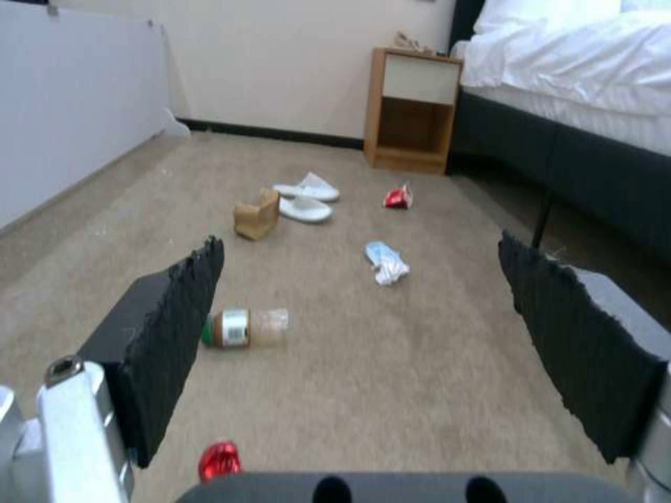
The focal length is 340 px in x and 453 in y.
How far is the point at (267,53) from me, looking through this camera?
1.84 m
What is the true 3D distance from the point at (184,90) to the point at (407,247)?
1.49 m
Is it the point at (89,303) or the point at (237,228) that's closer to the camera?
the point at (89,303)
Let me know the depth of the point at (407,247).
1.10 m
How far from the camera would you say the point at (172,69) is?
1.84 m
